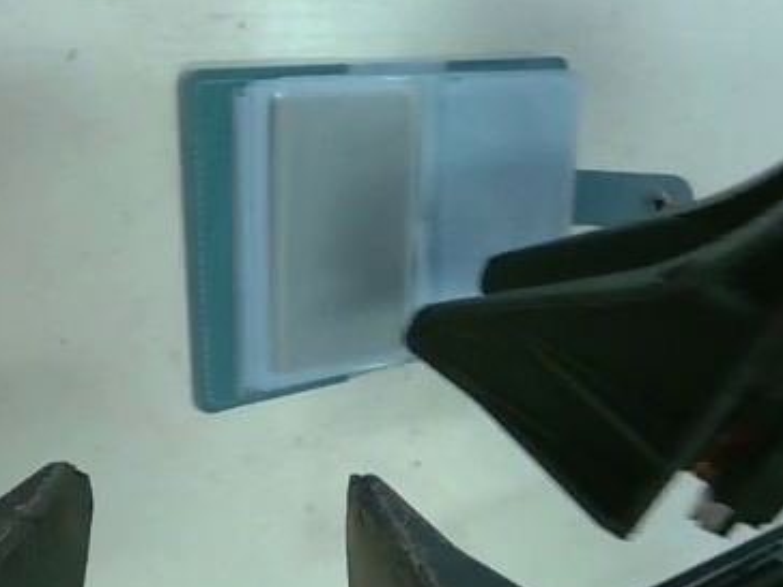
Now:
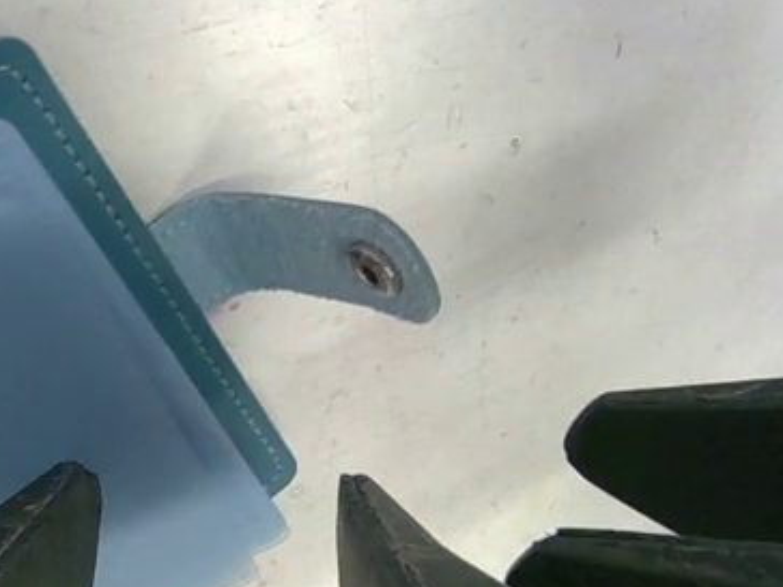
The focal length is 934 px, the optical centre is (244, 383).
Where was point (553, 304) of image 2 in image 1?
hidden
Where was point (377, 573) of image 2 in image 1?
on the gripper
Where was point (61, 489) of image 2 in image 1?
on the gripper
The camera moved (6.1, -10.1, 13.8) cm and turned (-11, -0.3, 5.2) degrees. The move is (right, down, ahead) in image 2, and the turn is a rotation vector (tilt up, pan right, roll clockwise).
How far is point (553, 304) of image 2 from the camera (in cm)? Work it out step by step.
In image 1: hidden, so can't triangulate
Depth ~ 23.8 cm
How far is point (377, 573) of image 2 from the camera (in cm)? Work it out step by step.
In image 1: it moves with the camera, so can't triangulate
Depth ~ 10.3 cm
